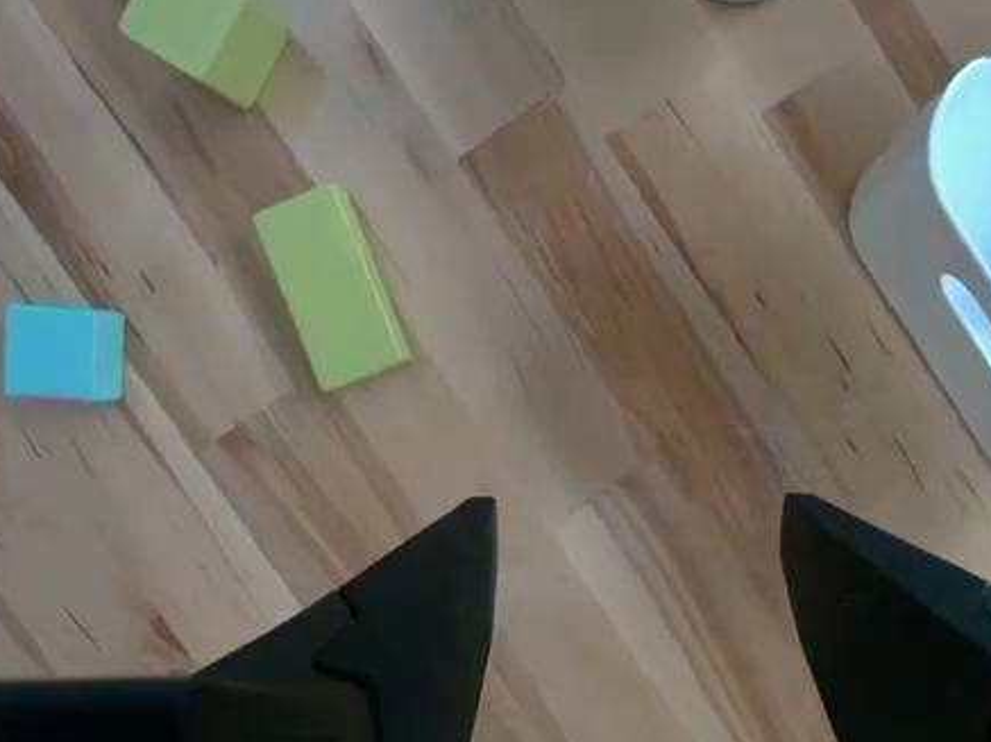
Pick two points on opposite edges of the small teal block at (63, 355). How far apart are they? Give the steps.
Physical size ≈ 2.9 cm
Opposite edges: (61, 397), (66, 309)
Size in the image = √((66 − 61)² + (397 − 309)²) = 88 px
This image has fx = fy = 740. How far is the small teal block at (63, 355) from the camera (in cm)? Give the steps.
Distance from the camera = focal length × physical size / size in the image = 740 × 2.9 / 88 = 24.4 cm
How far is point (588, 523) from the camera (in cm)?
25.4
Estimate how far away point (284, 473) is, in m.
0.25
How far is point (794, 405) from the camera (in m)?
0.25
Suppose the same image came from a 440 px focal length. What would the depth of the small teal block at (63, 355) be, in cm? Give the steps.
Distance from the camera = focal length × physical size / size in the image = 440 × 2.9 / 88 = 14.5 cm
